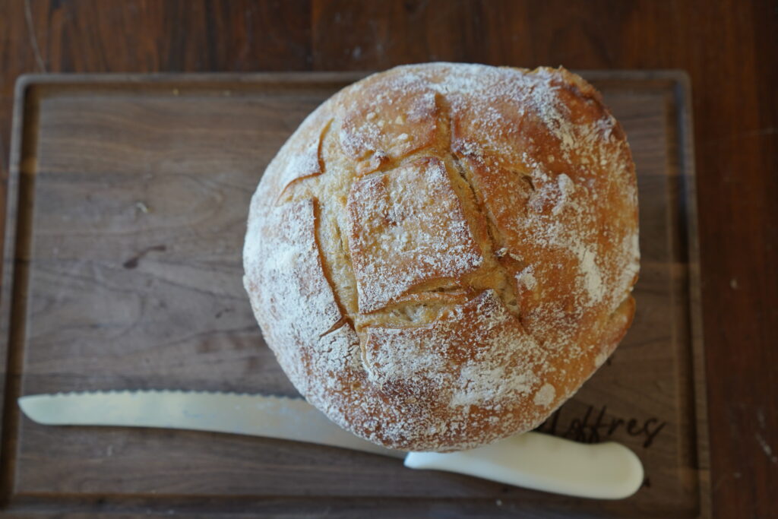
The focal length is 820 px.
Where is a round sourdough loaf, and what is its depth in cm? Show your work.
Pixel: (446, 250)
Edges: (293, 381), (611, 116)
Apparent span = √((611 − 293)² + (381 − 116)²) = 414 px
Actual span ≈ 20.7 cm
Distance from the camera = focal length × actual span ÷ apparent span = 820 × 20.7 ÷ 414 = 41.0 cm
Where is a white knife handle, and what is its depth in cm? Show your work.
Pixel: (545, 465)
Edges: (407, 456), (643, 473)
Apparent span = √((643 − 407)² + (473 − 456)²) = 237 px
Actual span ≈ 14.0 cm
Distance from the camera = focal length × actual span ÷ apparent span = 820 × 14.0 ÷ 237 = 48.4 cm
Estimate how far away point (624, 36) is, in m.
0.546
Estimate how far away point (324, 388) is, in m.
0.425
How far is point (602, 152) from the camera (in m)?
0.419
